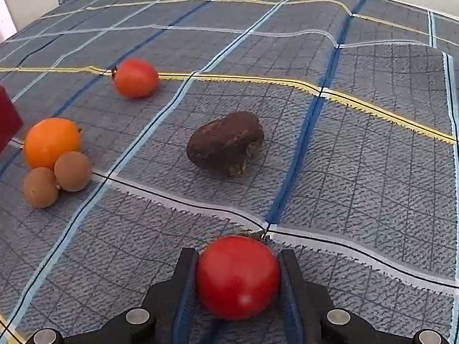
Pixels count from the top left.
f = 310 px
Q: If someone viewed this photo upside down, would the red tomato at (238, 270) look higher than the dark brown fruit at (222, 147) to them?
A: yes
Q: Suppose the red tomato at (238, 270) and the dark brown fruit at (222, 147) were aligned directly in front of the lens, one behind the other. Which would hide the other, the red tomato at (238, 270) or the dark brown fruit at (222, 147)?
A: the red tomato
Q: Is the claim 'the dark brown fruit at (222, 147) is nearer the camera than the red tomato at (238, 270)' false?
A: yes
